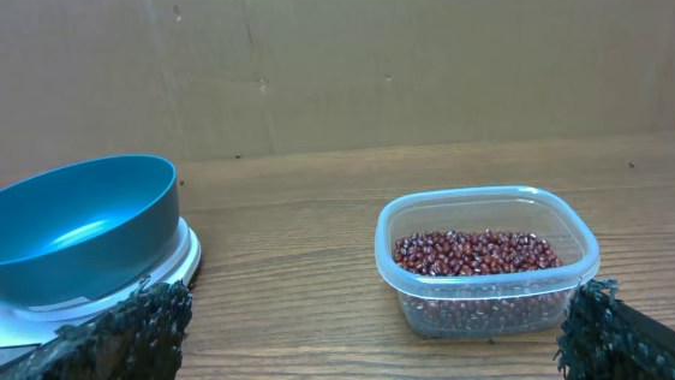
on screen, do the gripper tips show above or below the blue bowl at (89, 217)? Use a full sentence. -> In the photo, the gripper tips are below the blue bowl at (89, 217).
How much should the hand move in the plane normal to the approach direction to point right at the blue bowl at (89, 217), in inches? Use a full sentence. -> Aligning the claw with the blue bowl at (89, 217) in the gripper's own frame takes 11.7 in to the left and 5.6 in down.
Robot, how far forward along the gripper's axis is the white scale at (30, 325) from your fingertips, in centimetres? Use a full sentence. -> To be level with the white scale at (30, 325), the gripper must still advance 15.1 cm.
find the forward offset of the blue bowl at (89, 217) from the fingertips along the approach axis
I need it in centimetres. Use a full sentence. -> The approach depth from the fingertips to the blue bowl at (89, 217) is about 26.0 cm.
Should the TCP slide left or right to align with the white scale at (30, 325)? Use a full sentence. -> For alignment with the white scale at (30, 325), the direction of travel is left.
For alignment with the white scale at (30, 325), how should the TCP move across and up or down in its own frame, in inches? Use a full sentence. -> The sideways and vertical offset from the gripper's axis to the white scale at (30, 325) is 11.0 in to the left and 6.9 in down.
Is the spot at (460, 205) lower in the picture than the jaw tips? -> No.
